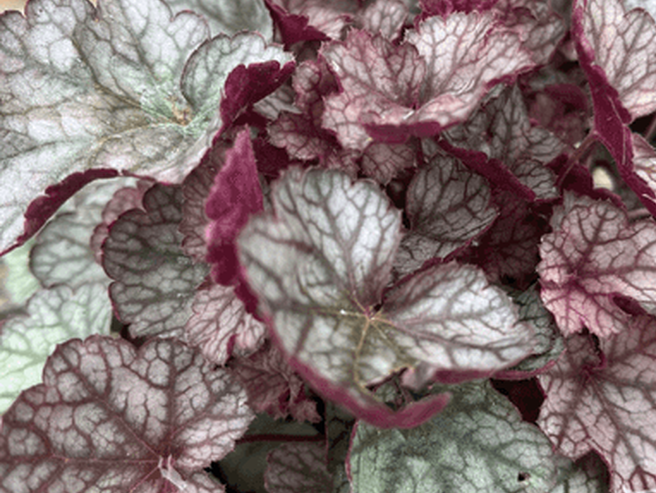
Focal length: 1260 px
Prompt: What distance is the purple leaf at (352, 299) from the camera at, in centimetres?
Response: Approx. 34.8 centimetres

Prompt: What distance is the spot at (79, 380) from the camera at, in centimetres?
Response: Approx. 37.5 centimetres

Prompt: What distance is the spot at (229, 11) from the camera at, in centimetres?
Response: Approx. 44.1 centimetres

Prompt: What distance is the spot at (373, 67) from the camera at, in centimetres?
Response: Approx. 37.2 centimetres

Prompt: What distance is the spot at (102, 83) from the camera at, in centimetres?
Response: Approx. 38.5 centimetres

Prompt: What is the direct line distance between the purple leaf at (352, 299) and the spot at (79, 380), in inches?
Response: Approx. 3.6 inches

